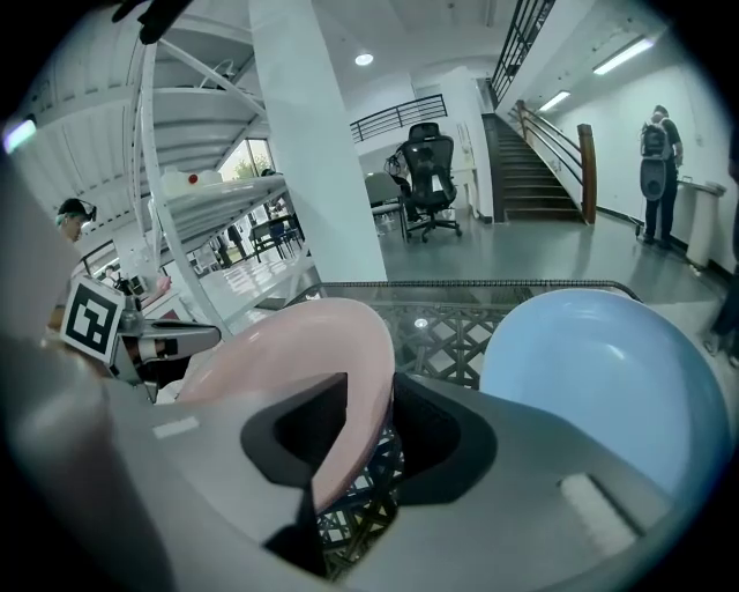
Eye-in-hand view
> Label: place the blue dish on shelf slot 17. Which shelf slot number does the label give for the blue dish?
The label gives shelf slot 17.
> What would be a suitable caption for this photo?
A gripper reaches over a pink dish and a blue dish on a dark patterned surface in a large indoor space.
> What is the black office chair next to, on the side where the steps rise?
The black office chair is next to a dark staircase.
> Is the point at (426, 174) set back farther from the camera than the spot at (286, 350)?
yes
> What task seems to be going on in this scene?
A gripper seems to be handling or positioning the pink dish.
